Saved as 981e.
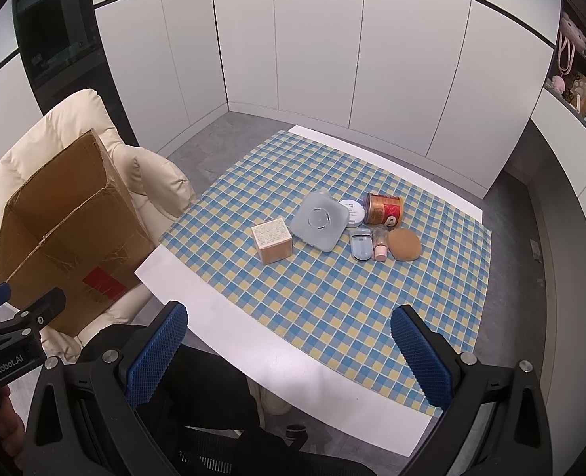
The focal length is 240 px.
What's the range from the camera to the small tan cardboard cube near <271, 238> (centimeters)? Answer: 34.7
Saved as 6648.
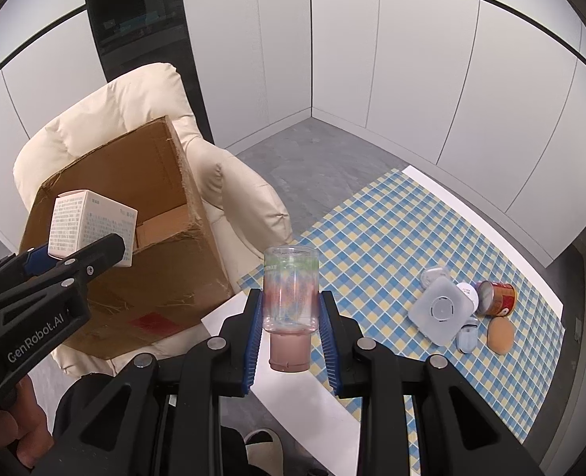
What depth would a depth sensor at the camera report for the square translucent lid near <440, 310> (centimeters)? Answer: 27.5
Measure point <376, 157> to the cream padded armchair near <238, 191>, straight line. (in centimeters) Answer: 107.5
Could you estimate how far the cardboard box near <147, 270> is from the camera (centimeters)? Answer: 20.4
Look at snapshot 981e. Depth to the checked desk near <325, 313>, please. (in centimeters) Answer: 33.7
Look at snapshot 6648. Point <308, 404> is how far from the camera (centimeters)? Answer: 25.0
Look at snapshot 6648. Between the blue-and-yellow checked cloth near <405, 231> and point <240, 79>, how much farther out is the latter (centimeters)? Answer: 58.0
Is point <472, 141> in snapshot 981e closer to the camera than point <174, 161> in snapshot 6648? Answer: No.
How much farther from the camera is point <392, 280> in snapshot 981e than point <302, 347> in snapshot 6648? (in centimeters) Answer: 26.3
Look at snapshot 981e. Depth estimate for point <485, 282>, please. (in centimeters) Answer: 35.3
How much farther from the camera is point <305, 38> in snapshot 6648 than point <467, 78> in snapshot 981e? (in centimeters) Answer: 35.2
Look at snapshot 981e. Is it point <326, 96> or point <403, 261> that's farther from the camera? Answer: point <326, 96>
